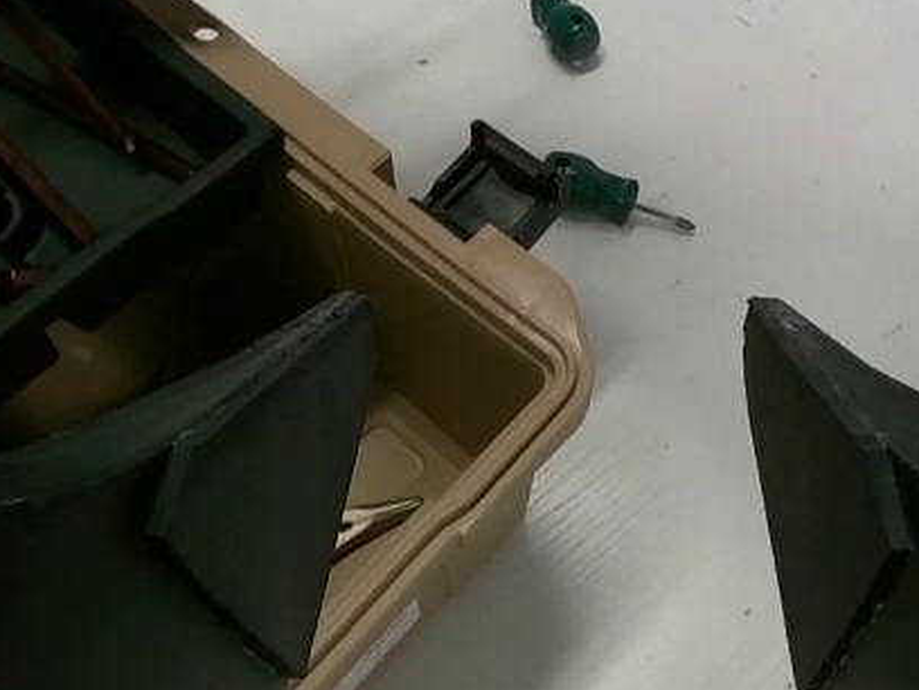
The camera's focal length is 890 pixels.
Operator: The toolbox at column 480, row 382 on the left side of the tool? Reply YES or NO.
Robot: YES
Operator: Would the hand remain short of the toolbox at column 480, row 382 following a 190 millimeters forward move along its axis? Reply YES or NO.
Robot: NO
